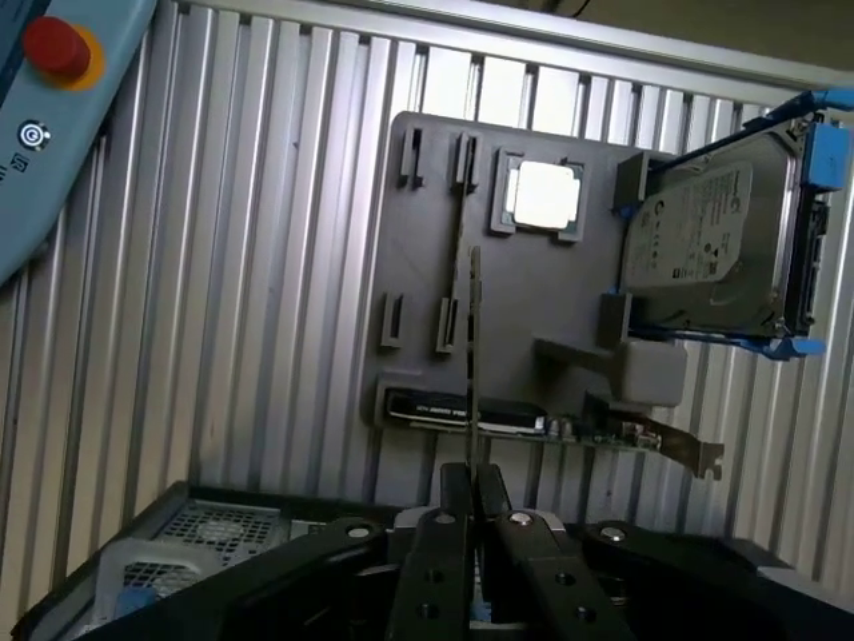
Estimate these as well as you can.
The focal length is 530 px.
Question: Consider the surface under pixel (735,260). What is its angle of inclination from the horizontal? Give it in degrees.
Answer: approx. 89°

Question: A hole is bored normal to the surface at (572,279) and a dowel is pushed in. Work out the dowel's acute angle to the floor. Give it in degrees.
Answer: approx. 90°

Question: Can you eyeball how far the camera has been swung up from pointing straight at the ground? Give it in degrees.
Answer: approx. 7°

